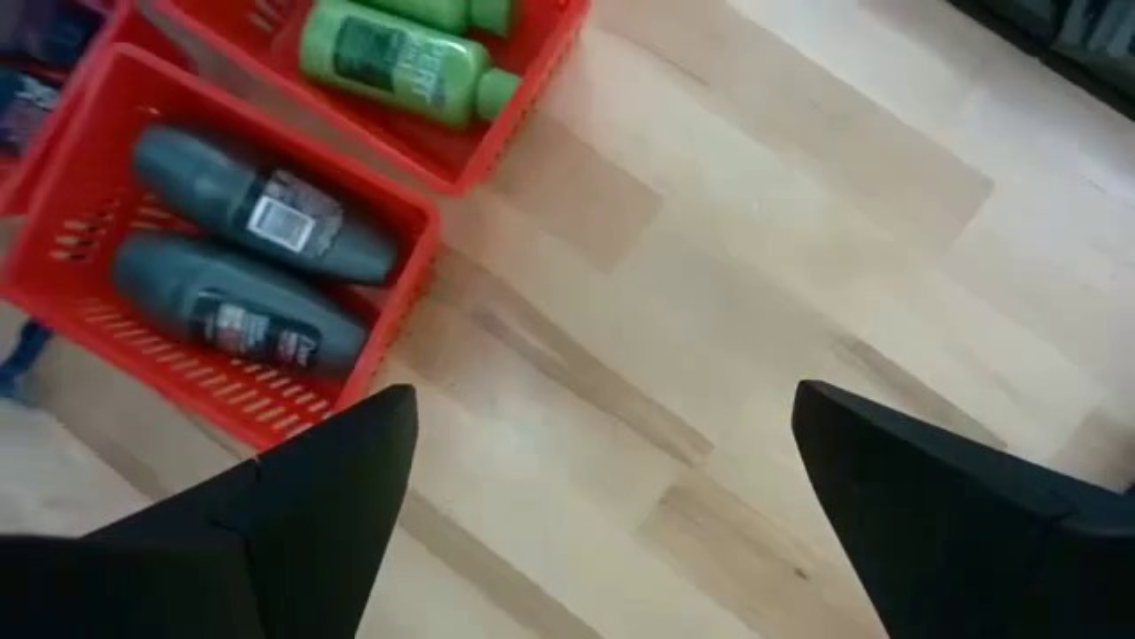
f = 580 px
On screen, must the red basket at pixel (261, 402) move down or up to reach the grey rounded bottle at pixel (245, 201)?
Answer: up
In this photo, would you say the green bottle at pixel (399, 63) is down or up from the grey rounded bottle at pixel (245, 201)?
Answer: up
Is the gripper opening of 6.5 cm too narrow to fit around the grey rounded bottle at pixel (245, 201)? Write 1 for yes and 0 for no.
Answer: 0
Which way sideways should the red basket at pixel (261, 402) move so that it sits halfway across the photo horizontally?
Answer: right
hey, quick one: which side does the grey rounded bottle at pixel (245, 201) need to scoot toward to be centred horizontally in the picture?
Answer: right
